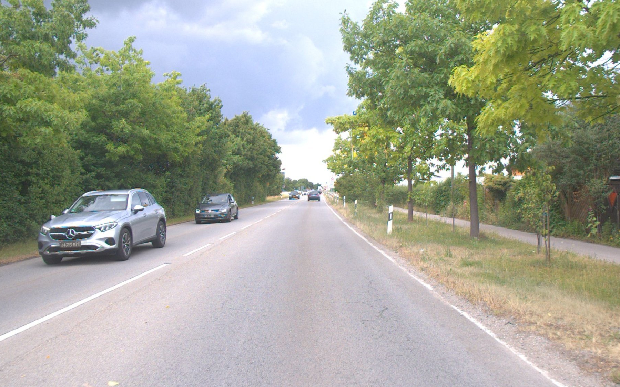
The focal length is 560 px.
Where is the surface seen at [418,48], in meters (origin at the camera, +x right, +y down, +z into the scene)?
(2.58, -3.30, 13.22)

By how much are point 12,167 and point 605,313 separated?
16253 mm

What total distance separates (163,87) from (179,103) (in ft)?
14.3

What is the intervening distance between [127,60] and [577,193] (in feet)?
71.8

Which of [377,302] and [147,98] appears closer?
[377,302]

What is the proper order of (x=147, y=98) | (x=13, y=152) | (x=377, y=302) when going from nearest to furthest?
(x=377, y=302) → (x=13, y=152) → (x=147, y=98)

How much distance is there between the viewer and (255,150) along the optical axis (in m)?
58.2

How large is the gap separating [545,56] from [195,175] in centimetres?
3204

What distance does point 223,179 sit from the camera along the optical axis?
4895cm

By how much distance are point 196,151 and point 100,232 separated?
18.6 metres

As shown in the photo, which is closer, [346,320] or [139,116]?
[346,320]

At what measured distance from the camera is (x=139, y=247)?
1512 cm

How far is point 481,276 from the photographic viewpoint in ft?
29.9

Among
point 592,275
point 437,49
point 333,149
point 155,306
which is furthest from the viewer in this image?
point 333,149

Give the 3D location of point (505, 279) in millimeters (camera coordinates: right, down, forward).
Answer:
(3048, 1281, 8709)

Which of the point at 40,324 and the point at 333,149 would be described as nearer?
the point at 40,324

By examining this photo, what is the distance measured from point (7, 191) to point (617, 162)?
67.2ft

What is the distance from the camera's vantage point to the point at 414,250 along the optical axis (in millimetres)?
12995

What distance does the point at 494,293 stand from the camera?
23.8 ft

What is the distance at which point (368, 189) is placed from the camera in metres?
40.3

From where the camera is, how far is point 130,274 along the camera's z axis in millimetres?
10023

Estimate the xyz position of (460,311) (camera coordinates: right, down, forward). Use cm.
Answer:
(186, 139, 691)

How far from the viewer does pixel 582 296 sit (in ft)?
24.3
